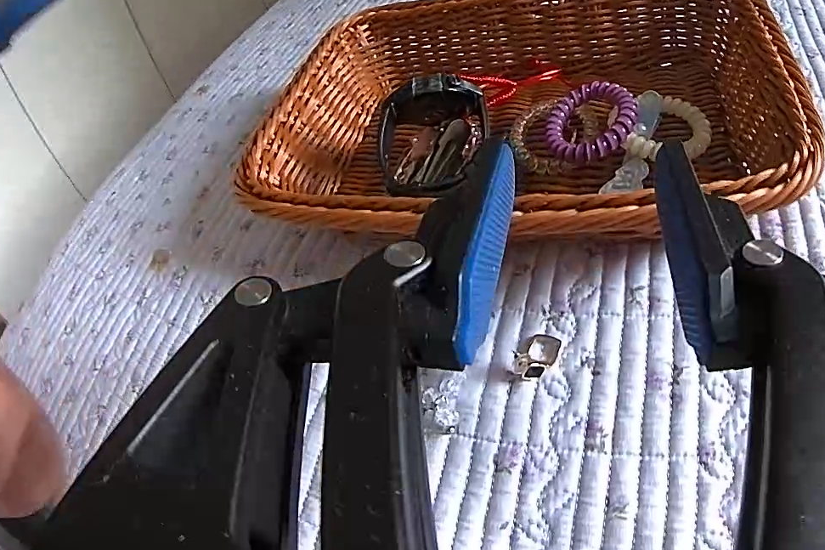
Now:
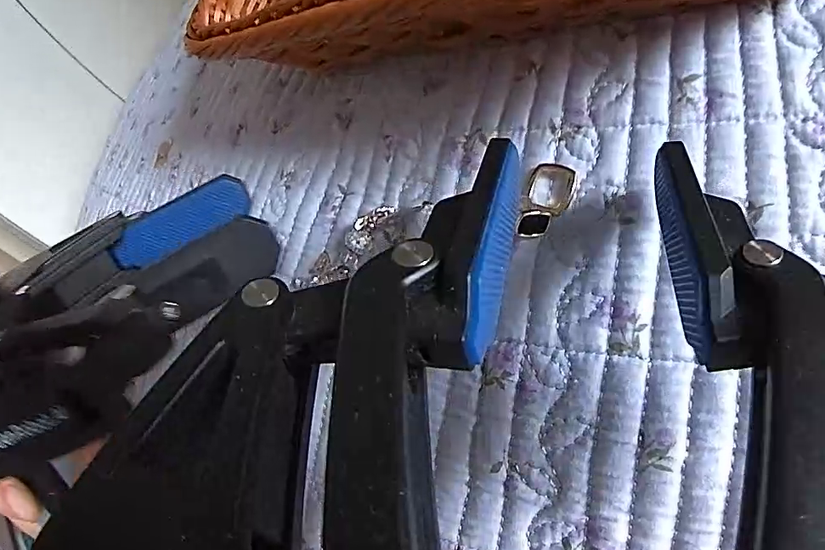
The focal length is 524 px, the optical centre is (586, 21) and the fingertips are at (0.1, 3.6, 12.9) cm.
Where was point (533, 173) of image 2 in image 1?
[530, 340]
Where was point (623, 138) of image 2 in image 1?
[592, 323]
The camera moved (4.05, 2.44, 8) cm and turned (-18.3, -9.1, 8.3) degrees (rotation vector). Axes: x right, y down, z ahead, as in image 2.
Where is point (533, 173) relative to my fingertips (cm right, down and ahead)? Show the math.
In image 1: (530, 340)
Lens distortion: large, but it has little effect on this depth
Without the rotation = (530, 340) rotated by (18.3, 9.1, -8.3) degrees = (645, 141)
Disparity in x = 645 - 533 = 112 px
Pixels from centre = 645 - 586 = 59 px
Depth = (focal length * move right - pixels from centre * move ahead) / disparity = (524 * 4.05 - 59 * 8) / 112 = (2122.2 - 472) / 112 = 1650.2 / 112 = 14.7 cm
Right of the camera ≈ -1.6 cm
Down from the camera ≈ 4.4 cm
From the fingertips = (right, down, depth) - fingertips = (-1.6, 4.4, 14.7) - (0.1, 3.6, 12.9) = (-1.7, 0.8, 1.8) cm
Would the fingertips close on that exact spot? no
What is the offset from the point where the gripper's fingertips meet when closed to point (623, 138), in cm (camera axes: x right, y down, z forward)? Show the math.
In image 1: (592, 323)
Lens distortion: too large to triangulate
Depth by eye ≈ 14.7 cm
Right of the camera = (x - centre x) * depth / focal length = (623 - 586) * 14.7 / 524 = 1.0 cm
Down from the camera = (y - centre y) * depth / focal length = (138 - 21) * 14.7 / 524 = 3.3 cm
From the fingertips = (right, down, depth) - fingertips = (1.0, 3.3, 14.7) - (0.1, 3.6, 12.9) = (0.9, -0.3, 1.8) cm
Would the fingertips close on that exact spot? no
